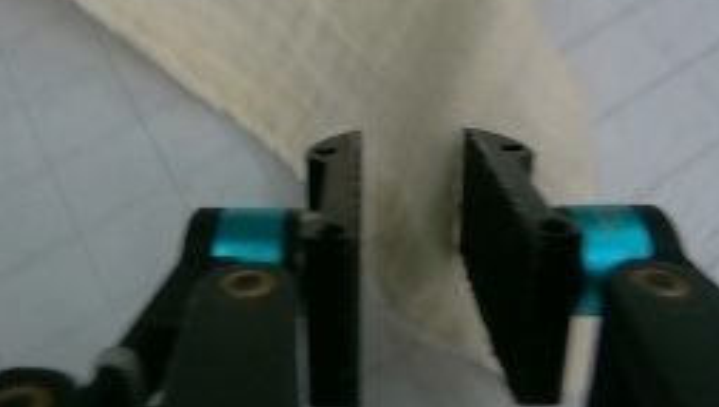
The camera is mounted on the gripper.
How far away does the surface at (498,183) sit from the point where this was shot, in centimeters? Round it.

Approximately 9 cm

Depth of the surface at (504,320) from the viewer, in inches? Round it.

Approximately 3 in

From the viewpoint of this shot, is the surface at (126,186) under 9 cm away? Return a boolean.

False

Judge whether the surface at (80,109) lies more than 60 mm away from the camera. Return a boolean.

True

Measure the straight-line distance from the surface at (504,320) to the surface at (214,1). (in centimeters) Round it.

Approximately 12 cm

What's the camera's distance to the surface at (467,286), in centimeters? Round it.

Approximately 11 cm

